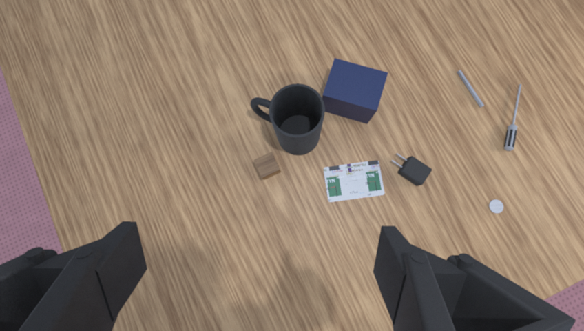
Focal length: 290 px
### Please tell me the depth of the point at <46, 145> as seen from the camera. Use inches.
approx. 18.4 inches

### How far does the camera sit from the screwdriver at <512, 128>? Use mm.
approx. 431 millimeters

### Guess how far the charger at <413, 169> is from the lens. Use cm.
approx. 41.8 centimeters

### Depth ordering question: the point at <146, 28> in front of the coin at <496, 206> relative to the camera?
nope

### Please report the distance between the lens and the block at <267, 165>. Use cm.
approx. 41.9 centimeters

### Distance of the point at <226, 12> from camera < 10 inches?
nope

